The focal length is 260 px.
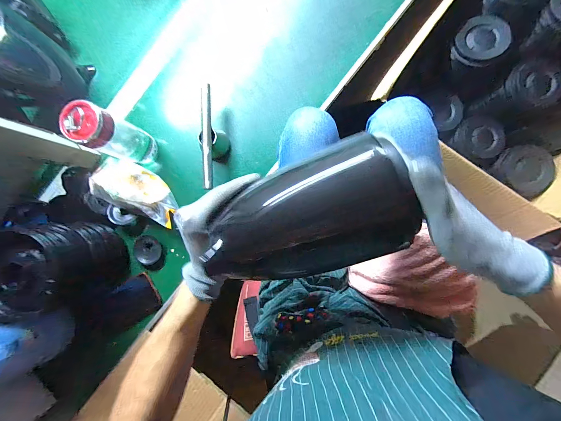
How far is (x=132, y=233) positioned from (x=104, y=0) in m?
0.544

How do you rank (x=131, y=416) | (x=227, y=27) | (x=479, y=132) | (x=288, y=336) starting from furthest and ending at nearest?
1. (x=227, y=27)
2. (x=479, y=132)
3. (x=288, y=336)
4. (x=131, y=416)

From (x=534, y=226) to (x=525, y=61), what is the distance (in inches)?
14.56

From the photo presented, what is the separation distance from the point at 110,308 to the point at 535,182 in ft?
3.684

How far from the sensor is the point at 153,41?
705 mm

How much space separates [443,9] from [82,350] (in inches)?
43.22

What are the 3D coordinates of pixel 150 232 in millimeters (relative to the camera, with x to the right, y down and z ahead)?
(-281, 48, 569)

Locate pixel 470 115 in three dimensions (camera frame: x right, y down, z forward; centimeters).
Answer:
(47.2, -23.5, 65.5)

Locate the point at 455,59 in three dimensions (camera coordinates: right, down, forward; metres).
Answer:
(0.407, -0.352, 0.614)

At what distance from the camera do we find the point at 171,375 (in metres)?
0.308

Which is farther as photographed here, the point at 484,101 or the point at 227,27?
the point at 227,27

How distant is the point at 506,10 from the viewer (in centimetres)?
56.3

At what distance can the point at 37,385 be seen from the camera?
1.724 ft

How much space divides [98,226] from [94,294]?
202 mm

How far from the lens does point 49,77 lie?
1.768ft

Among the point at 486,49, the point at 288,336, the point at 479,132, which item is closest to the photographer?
the point at 288,336

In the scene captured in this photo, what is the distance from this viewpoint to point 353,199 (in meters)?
0.308

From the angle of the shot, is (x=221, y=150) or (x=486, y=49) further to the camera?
(x=486, y=49)

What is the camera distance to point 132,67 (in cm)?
68.2

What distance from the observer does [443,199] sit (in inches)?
8.37

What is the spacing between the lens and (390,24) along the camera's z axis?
0.526 m

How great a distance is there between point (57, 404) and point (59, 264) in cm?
36.4

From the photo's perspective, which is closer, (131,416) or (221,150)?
(131,416)
